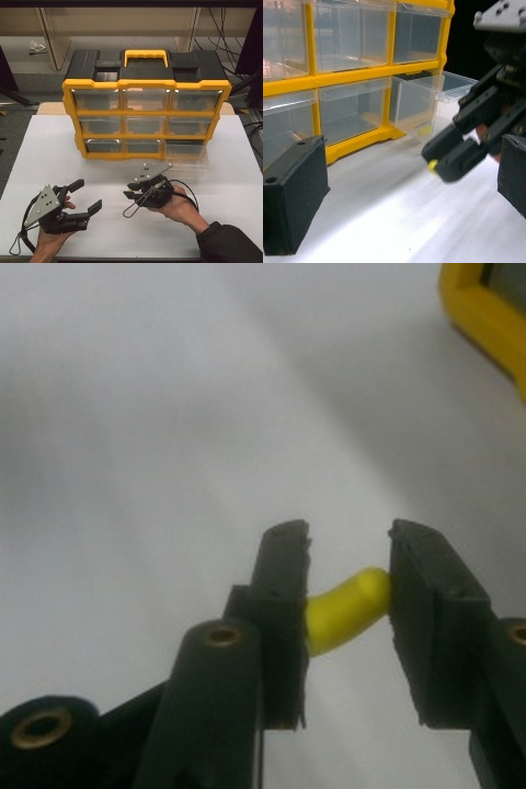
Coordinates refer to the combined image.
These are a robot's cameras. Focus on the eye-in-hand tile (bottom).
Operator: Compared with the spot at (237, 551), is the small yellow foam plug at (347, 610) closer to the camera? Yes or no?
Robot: yes
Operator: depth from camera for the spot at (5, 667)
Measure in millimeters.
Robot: about 178 mm
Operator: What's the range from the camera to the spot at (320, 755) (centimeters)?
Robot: about 15.0 cm
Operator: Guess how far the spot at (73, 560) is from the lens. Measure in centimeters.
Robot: about 19.9 cm
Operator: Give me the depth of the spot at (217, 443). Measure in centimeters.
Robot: about 22.6 cm
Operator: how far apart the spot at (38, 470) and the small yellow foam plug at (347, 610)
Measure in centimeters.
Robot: about 19.0 cm
